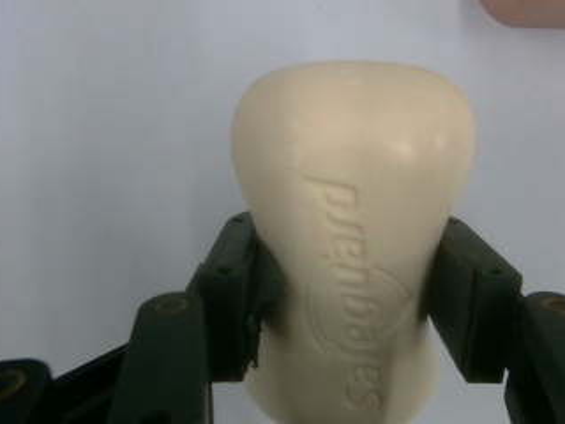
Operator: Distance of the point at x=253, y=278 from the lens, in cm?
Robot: Approx. 8.3 cm.
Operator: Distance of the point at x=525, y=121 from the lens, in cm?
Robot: Approx. 16.6 cm.
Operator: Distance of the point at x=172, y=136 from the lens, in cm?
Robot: Approx. 16.1 cm.
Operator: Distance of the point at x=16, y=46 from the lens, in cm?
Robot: Approx. 15.5 cm.
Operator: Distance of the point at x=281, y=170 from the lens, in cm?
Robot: Approx. 7.7 cm.
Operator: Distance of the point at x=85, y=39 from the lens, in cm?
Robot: Approx. 15.5 cm.
